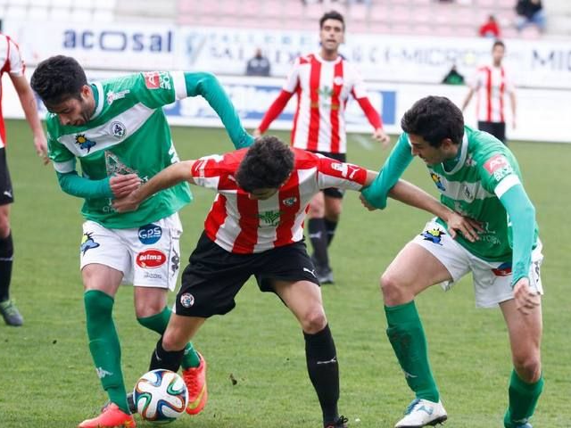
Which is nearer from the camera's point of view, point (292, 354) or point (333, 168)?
point (333, 168)

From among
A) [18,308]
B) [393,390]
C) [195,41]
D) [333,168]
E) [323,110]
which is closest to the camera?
[333,168]

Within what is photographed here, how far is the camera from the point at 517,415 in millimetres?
10626

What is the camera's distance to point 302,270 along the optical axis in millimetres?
10524

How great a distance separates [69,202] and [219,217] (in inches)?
650

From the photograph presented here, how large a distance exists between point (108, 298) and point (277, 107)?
30.1 ft

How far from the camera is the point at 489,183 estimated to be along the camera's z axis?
9.91 meters

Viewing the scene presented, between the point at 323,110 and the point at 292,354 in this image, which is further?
the point at 323,110

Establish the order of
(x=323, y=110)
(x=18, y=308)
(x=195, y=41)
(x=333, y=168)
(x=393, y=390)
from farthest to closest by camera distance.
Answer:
(x=195, y=41) > (x=323, y=110) > (x=18, y=308) > (x=393, y=390) > (x=333, y=168)

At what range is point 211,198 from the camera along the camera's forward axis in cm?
2864

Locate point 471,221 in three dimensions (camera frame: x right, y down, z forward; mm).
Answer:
(855, 35, 10478)

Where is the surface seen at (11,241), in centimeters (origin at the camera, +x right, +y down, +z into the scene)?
(-184, 18, 1529)

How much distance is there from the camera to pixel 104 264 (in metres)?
10.9

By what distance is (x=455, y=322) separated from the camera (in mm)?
16142

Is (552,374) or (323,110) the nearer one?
(552,374)

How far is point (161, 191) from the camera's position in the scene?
11.0 m

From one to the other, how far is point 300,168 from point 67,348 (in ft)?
13.4

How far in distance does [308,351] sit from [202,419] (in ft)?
3.12

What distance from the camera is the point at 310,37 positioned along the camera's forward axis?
52344 mm

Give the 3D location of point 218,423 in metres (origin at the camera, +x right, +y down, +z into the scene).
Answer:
(-0.32, 1.01, 10.98)

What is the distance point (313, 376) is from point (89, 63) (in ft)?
140

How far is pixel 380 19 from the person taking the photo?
196 feet

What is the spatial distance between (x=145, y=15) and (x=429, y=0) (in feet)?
25.7
